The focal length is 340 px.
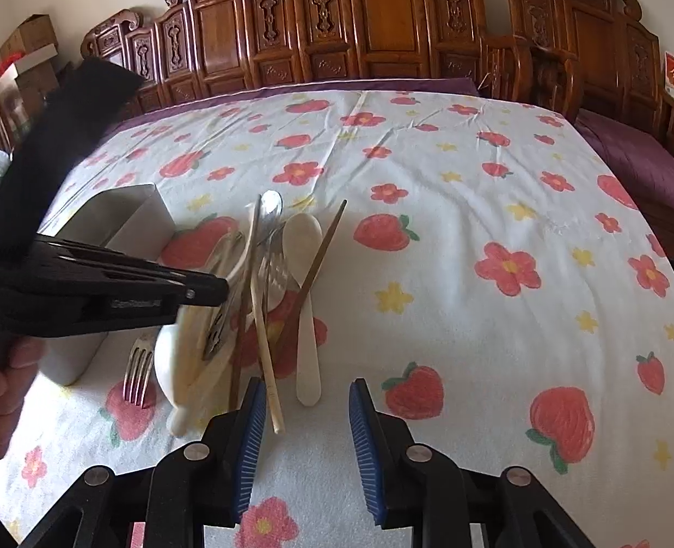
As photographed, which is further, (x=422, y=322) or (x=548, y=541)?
(x=422, y=322)

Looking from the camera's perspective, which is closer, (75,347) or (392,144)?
(75,347)

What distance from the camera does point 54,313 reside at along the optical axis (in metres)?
0.08

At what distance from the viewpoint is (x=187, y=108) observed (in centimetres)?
118.0

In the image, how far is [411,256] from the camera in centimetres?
25.6

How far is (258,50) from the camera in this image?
44.36 inches

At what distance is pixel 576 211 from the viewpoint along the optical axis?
285 mm

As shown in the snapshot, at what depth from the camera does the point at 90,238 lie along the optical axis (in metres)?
0.31

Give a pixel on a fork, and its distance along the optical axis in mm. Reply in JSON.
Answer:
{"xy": [138, 369], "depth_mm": 195}

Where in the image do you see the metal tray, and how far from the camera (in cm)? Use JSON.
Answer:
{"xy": [129, 222], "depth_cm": 25.0}

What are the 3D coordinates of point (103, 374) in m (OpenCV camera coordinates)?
(-0.178, 0.074, 0.204)

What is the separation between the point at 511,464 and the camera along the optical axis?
5.53 inches

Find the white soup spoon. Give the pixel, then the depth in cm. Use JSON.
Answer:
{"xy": [178, 369], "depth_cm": 16.4}

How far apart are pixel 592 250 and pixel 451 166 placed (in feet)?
0.58

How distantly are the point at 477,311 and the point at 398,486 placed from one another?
167 millimetres

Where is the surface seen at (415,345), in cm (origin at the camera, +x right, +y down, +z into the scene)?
(4.9, 4.3, 20.1)

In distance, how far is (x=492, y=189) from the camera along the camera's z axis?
1.032 feet

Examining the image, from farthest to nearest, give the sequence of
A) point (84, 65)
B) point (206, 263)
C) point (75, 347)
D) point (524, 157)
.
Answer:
1. point (524, 157)
2. point (206, 263)
3. point (75, 347)
4. point (84, 65)

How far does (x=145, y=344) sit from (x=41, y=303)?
5.46 inches
